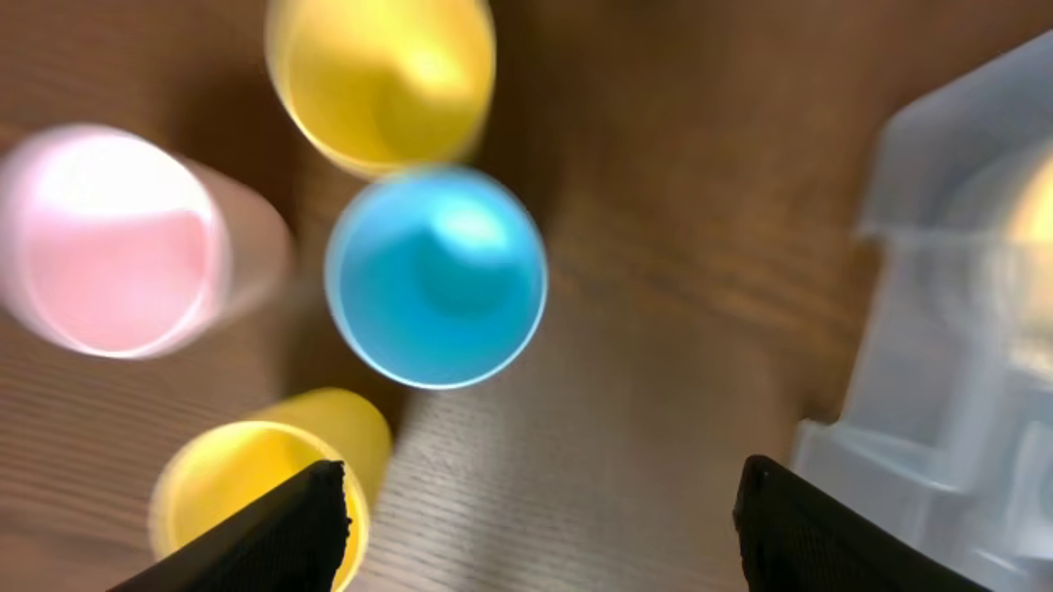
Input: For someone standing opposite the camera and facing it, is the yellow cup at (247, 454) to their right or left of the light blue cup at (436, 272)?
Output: right
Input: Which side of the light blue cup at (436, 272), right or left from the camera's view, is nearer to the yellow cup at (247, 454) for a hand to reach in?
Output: left
